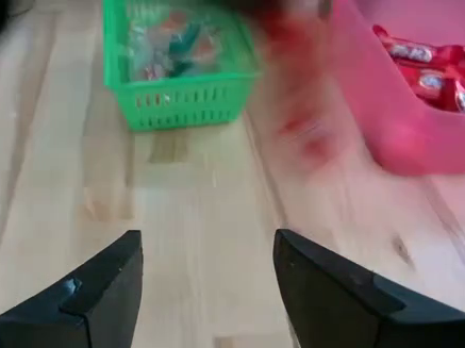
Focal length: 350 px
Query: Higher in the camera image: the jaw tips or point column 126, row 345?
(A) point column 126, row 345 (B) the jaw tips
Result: (B)
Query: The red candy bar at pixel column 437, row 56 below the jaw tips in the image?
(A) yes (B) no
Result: (B)
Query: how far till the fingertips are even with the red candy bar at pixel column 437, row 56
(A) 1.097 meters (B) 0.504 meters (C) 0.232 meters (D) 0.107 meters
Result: (C)
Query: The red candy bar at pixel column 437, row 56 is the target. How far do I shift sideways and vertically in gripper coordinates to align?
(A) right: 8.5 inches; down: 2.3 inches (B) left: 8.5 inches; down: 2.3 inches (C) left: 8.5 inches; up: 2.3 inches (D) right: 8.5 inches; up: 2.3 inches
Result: (D)
